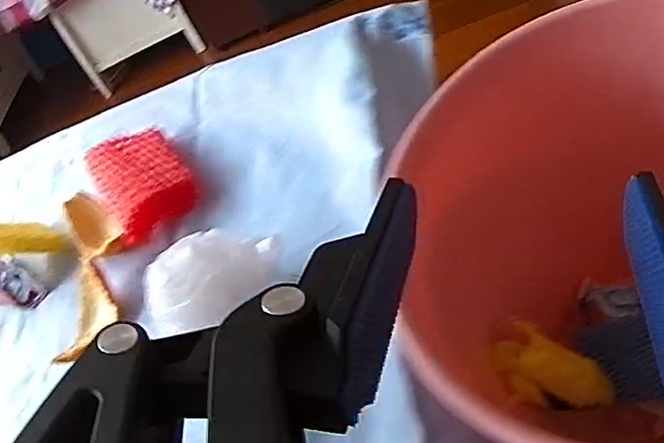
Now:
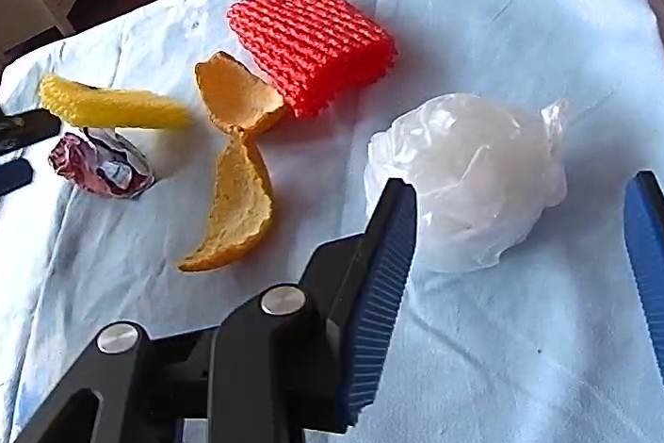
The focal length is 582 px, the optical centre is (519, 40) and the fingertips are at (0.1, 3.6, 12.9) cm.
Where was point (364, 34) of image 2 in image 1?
[174, 174]
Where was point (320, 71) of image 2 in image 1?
[142, 207]
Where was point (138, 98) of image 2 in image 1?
[26, 229]
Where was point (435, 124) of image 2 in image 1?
[181, 256]
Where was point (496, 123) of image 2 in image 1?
[225, 253]
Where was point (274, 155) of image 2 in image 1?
[119, 273]
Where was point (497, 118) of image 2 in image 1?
[226, 250]
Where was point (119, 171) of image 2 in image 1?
[19, 287]
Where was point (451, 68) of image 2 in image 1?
[241, 198]
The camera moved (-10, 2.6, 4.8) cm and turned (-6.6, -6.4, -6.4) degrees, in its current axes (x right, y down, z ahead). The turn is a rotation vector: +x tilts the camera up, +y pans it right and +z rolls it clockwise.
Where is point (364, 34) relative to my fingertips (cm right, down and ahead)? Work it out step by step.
Same point in image 1: (174, 174)
Lens distortion: too large to triangulate
Depth ≈ 26.9 cm
Right of the camera ≈ -7.4 cm
Down from the camera ≈ -0.3 cm
From the fingertips = (right, down, depth) − fingertips = (-7.4, -0.3, 26.9) − (0.1, 3.6, 12.9) = (-7.5, -3.9, 14.0) cm
Would closing now pinch that exact spot? no
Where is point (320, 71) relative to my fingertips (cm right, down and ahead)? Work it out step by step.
Same point in image 1: (142, 207)
Lens distortion: too large to triangulate
Depth ≈ 24.6 cm
Right of the camera ≈ -8.8 cm
Down from the camera ≈ 1.4 cm
From the fingertips = (right, down, depth) − fingertips = (-8.8, 1.4, 24.6) − (0.1, 3.6, 12.9) = (-8.9, -2.2, 11.7) cm
Would closing now pinch that exact spot? no
